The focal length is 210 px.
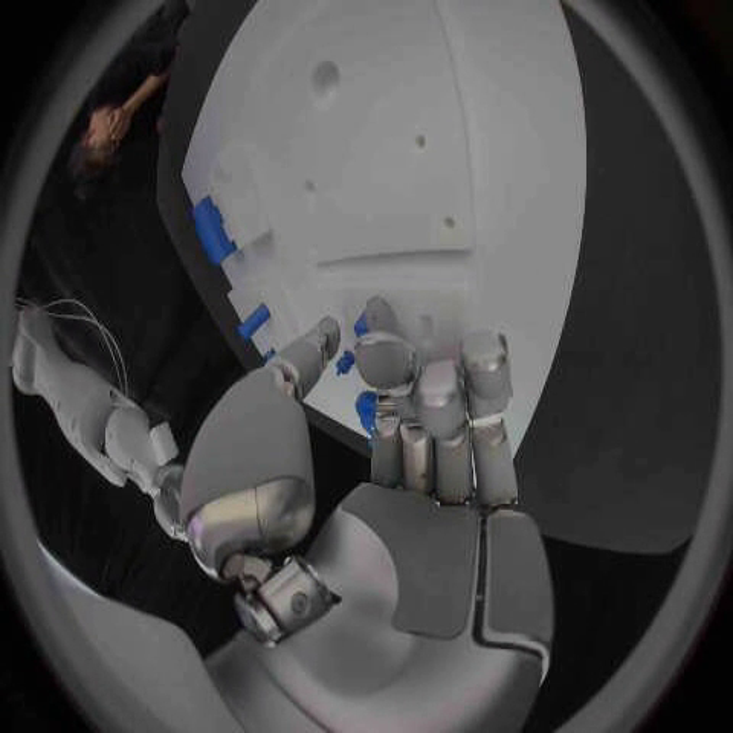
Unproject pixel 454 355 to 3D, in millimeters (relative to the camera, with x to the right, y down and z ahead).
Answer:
(52, -6, 122)

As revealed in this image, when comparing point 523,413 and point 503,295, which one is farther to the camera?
point 523,413

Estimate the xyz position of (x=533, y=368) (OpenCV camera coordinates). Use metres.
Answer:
(0.101, 0.001, 0.104)

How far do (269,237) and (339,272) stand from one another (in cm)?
8.2

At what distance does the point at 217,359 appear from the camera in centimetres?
96.8

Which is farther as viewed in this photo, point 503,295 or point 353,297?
point 353,297

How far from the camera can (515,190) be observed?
63mm

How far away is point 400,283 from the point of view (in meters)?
0.12

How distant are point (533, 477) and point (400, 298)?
20.1 cm

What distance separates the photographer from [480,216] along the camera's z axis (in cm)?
7.8

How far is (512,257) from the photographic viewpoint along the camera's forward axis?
8.0 cm

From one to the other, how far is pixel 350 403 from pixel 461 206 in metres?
0.24

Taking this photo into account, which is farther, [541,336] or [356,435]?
[356,435]

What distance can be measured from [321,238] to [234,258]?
185 millimetres

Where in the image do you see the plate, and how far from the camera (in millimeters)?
[382,154], 76 millimeters

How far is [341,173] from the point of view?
0.298ft

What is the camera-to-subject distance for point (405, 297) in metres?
0.12

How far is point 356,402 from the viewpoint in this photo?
0.24 metres
